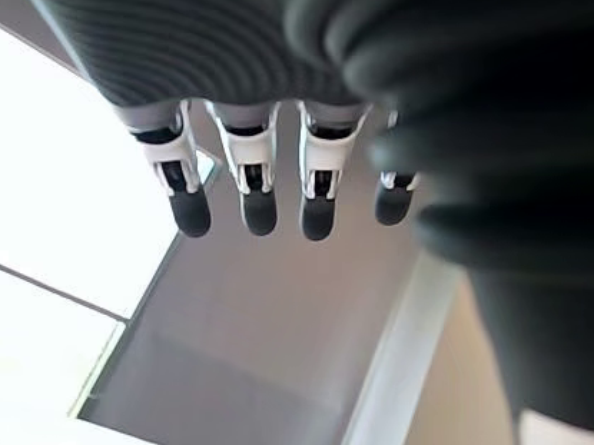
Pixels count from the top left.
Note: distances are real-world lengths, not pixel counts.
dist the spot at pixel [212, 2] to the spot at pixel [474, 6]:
4.4 centimetres
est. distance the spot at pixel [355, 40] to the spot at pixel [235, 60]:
3.1 centimetres
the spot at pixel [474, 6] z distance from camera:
5.7 centimetres
